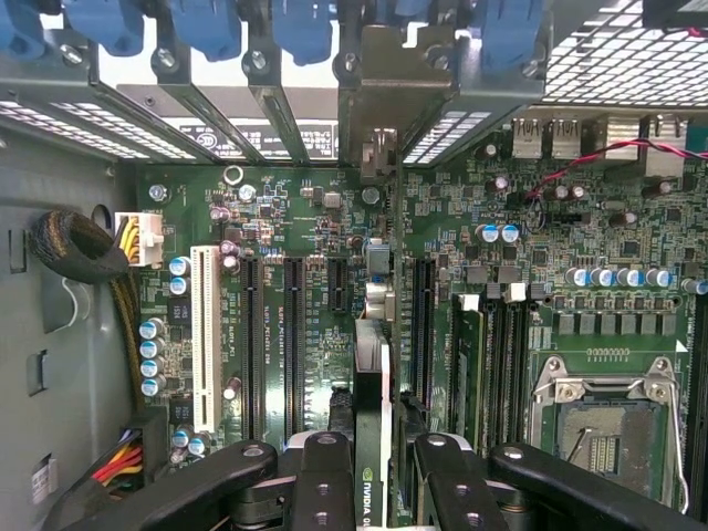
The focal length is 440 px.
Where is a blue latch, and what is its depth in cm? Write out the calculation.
Pixel: (209, 25)
Edge pixels: (175, 30), (240, 30)
Size in the image = 240 - 175 = 65 px
Real size: about 1.3 cm
Depth = focal length * real size / size in the image = 440 * 1.3 / 65 = 8.8 cm
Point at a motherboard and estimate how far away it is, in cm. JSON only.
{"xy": [298, 209], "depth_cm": 20.8}
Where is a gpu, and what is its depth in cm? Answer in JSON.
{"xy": [374, 387], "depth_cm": 13.1}
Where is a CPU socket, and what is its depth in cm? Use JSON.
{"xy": [602, 425], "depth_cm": 21.9}
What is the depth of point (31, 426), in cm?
14.7
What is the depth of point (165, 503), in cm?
7.8
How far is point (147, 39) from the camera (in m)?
0.093
